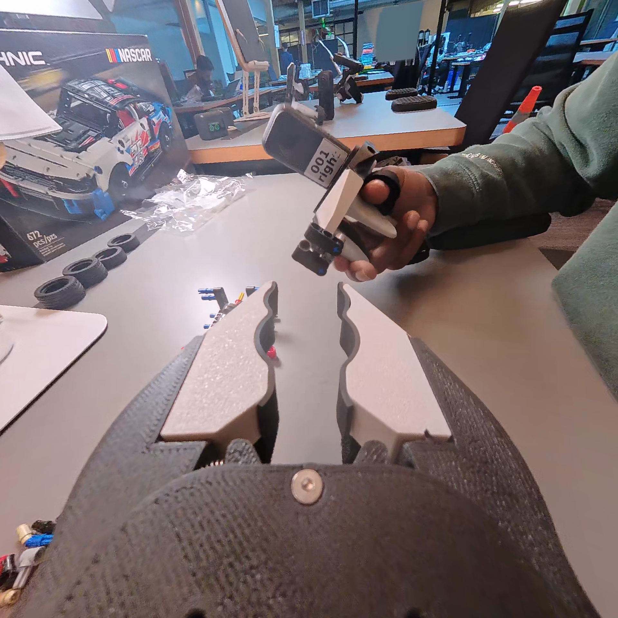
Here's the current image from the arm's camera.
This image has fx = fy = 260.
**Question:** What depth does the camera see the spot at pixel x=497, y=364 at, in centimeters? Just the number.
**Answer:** 20

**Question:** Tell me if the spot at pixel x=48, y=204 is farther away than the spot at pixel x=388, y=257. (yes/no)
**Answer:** yes

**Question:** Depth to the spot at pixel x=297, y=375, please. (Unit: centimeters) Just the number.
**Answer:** 21

